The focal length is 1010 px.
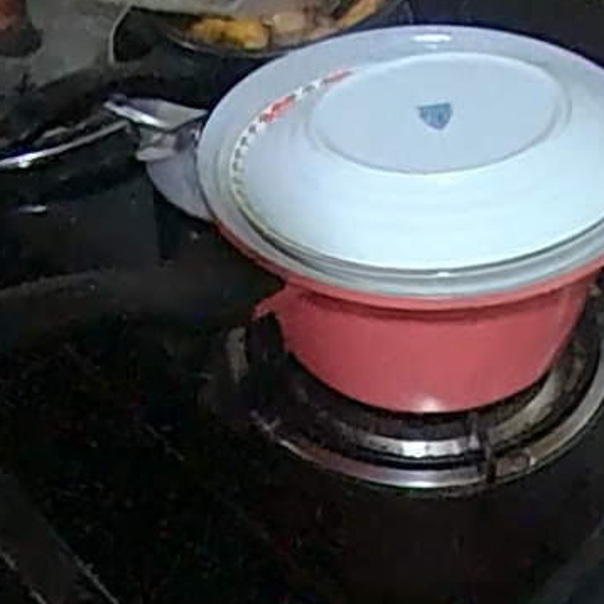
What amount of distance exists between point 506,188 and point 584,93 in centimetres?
9.9

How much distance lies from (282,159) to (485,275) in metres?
0.116

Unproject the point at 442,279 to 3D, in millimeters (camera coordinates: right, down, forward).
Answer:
(53, -9, 380)

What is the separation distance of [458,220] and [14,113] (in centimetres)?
48.9

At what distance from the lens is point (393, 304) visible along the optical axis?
38.4 centimetres

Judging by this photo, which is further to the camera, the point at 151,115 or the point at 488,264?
the point at 151,115

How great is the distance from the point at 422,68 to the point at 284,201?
0.338 ft

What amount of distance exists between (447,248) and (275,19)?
0.275 m

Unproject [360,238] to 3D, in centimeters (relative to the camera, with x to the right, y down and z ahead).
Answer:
(2.3, -2.5, 39.7)

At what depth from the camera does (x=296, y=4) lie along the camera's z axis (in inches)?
24.24

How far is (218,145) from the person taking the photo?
0.468 m

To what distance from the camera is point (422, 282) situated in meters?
0.382

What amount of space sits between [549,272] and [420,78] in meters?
0.132

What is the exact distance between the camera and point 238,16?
613mm

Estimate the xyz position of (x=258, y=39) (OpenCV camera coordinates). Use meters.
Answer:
(-0.025, -0.155, 0.599)

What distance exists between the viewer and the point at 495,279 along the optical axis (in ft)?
1.239

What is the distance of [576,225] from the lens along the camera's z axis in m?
0.382

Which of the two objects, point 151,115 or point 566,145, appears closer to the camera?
point 566,145

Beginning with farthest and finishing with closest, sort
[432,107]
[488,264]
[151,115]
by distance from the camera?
[151,115], [432,107], [488,264]

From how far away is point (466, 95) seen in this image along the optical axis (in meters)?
0.452

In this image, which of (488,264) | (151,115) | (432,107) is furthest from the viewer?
(151,115)

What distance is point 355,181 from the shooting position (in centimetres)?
41.2

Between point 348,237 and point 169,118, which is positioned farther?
point 169,118
